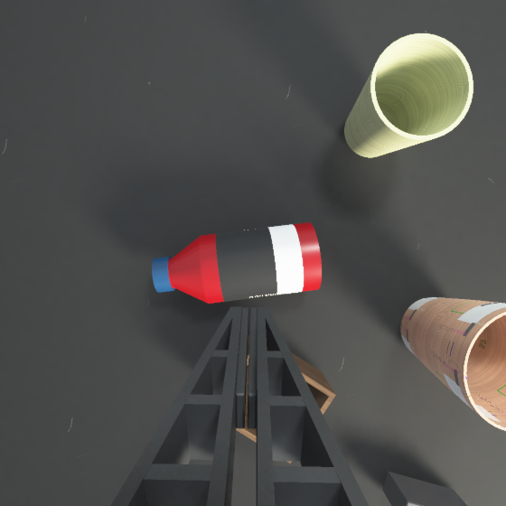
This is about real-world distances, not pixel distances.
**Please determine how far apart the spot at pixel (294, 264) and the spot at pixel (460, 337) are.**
5.0 in

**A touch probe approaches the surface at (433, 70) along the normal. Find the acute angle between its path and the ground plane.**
7 degrees

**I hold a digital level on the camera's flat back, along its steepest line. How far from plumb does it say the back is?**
87 degrees

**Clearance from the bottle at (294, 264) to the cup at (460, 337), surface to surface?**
3.7 in

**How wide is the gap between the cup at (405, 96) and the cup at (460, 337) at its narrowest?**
5.0 in

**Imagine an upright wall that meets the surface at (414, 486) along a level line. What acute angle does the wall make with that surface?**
0 degrees

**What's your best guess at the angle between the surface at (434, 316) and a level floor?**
83 degrees

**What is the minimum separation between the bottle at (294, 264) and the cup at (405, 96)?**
3.2 in

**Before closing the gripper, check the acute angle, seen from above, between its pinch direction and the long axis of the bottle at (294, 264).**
8 degrees

